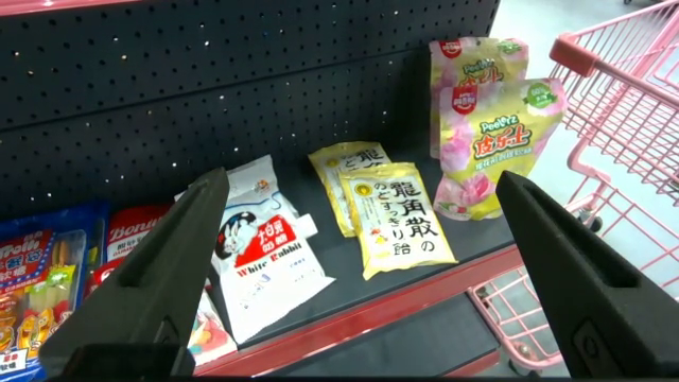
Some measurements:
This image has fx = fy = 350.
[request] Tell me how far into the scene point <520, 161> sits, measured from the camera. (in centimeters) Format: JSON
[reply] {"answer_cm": 48.8}
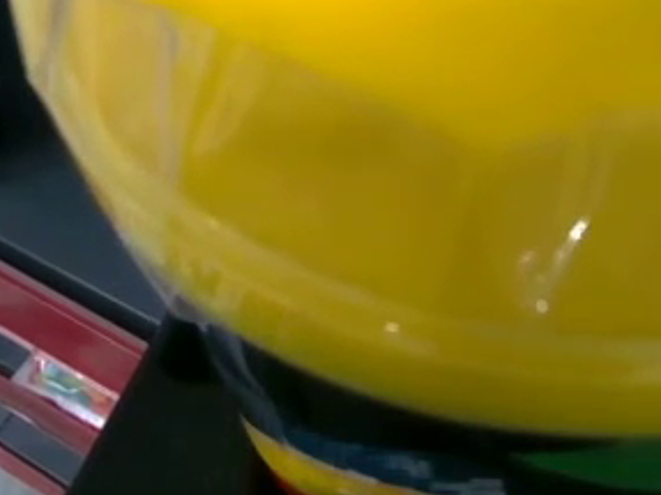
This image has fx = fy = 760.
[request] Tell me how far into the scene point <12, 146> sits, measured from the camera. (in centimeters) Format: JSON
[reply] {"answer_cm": 40.4}
